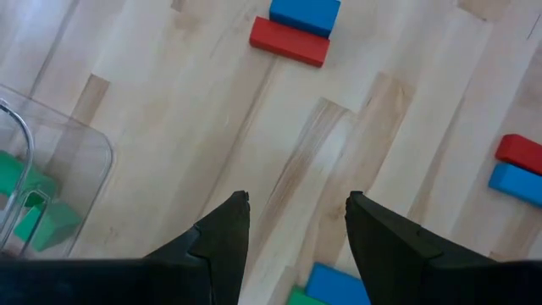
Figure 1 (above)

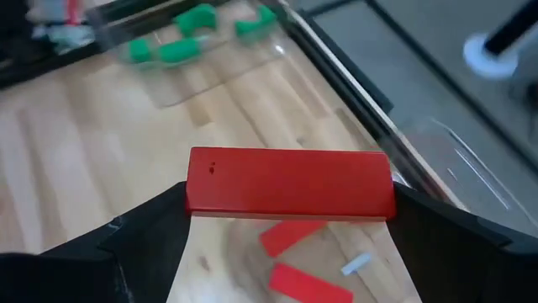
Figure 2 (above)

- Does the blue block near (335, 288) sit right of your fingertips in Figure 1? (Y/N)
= Y
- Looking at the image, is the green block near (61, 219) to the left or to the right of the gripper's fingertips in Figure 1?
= left
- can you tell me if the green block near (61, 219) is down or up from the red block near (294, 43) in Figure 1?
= down
